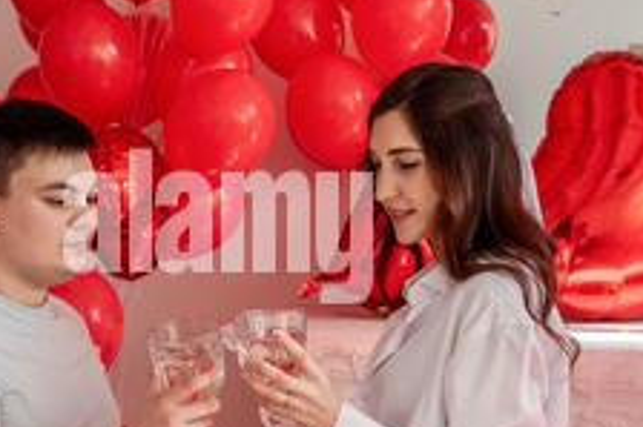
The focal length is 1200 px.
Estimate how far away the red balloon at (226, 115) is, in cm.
247.3
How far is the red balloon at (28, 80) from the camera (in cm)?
288.5
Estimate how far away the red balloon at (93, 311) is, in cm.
236.5
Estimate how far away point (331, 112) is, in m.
2.566
